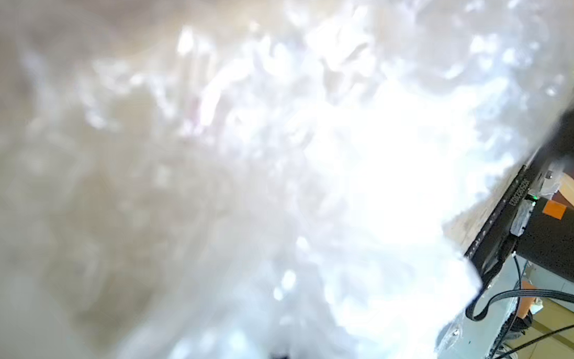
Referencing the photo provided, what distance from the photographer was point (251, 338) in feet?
0.264

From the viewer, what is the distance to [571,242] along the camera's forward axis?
341mm

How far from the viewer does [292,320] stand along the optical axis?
8.8 centimetres

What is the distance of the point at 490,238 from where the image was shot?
321 millimetres

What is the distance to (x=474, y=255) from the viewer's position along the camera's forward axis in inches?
12.65

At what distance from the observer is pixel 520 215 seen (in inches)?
13.75

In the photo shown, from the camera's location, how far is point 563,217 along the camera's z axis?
34.7cm

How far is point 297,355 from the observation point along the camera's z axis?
83 millimetres
